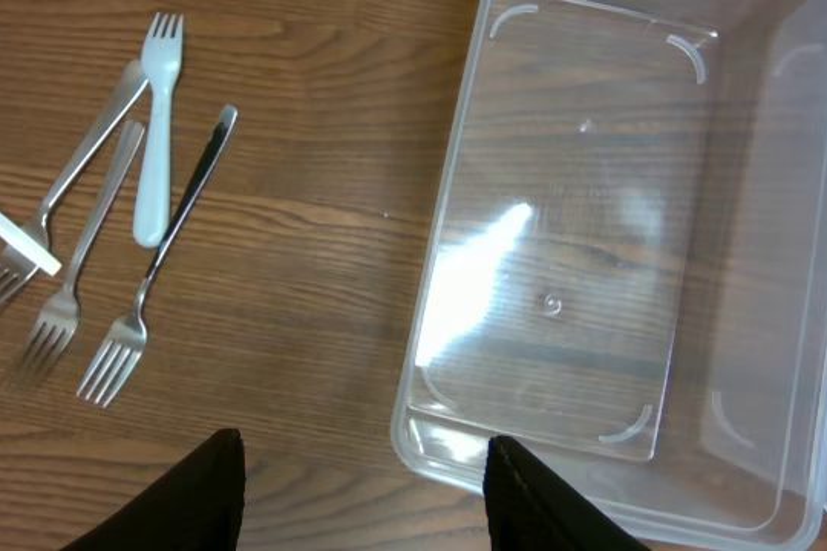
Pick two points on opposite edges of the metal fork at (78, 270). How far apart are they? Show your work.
Real size ≈ 17.3 cm
Endpoints: (25, 385), (143, 135)
Apparent size = √((143 - 25)² + (385 - 135)²) = 276 px
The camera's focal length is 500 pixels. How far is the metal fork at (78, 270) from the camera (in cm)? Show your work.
Distance = focal length × real size / apparent size = 500 × 17.3 / 276 = 31.3 cm
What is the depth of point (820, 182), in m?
0.246
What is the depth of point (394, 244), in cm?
31.6
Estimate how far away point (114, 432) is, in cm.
30.1
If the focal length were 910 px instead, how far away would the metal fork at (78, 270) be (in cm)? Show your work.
Distance = focal length × real size / apparent size = 910 × 17.3 / 276 = 57.0 cm
